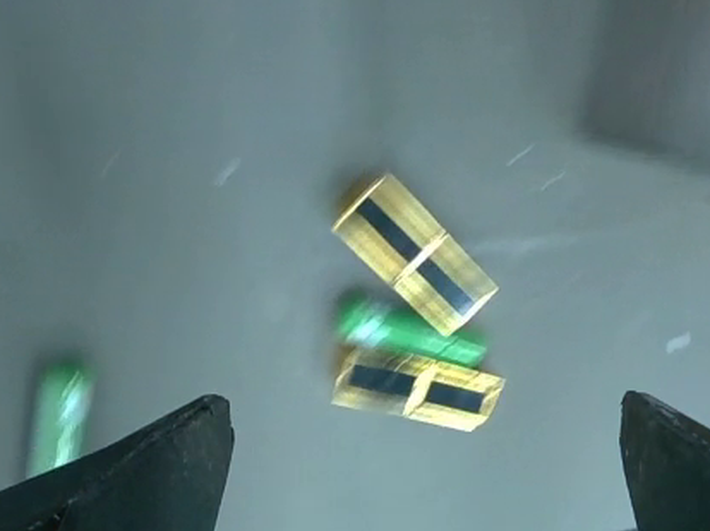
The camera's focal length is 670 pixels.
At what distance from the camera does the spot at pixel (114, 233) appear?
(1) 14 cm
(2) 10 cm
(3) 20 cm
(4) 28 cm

(4)

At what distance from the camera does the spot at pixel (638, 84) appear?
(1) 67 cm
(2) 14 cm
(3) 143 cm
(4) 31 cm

(4)

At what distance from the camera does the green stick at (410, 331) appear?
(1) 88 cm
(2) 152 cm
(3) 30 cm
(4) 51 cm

(3)

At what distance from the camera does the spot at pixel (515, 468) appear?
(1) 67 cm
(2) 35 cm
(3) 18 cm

(2)

